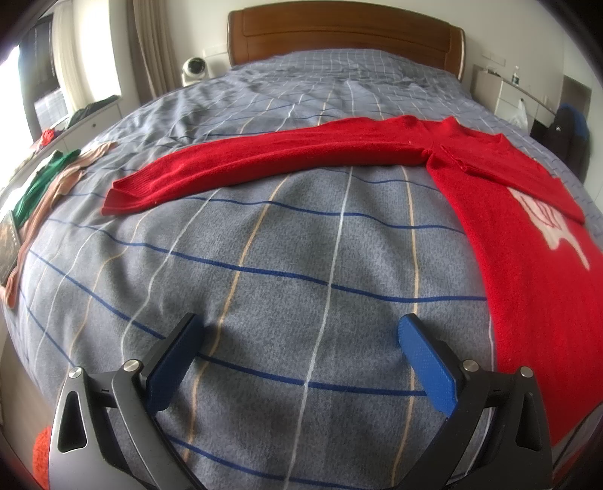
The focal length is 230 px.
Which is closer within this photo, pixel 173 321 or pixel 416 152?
pixel 173 321

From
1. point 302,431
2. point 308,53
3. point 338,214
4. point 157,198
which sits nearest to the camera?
point 302,431

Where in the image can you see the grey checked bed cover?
(302,233)

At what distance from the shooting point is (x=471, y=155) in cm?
22.1

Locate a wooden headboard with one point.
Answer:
[346,33]

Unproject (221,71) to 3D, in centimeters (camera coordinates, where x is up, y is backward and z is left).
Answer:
(155.0, -149.3, 67.7)

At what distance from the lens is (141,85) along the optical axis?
51.21 inches

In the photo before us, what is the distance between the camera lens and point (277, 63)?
1054mm

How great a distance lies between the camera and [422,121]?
303mm

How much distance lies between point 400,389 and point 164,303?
0.120 metres

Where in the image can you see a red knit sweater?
(527, 241)

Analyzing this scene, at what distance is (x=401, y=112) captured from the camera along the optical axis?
1.110 feet

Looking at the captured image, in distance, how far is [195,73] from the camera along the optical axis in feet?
4.528

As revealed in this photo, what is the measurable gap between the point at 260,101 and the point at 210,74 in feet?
6.145

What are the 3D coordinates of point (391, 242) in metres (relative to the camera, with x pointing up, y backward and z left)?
(0.004, -0.127, -0.053)

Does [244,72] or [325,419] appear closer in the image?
[325,419]

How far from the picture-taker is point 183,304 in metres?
0.104

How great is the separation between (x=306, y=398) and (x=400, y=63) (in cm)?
154.7

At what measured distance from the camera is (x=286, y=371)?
0.087 meters

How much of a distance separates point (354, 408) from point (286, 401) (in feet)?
0.091
